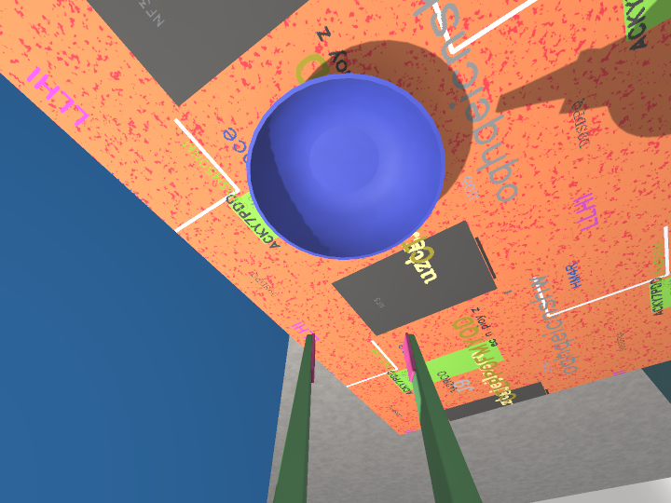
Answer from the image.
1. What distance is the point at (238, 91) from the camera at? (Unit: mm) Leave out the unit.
270
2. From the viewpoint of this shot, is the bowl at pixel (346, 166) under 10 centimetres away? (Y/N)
N.
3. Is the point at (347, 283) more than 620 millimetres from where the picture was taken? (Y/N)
N.
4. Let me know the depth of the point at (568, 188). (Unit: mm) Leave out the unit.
322
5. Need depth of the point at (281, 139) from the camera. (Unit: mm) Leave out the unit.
276
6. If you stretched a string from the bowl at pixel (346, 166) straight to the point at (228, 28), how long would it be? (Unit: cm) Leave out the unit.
13.6
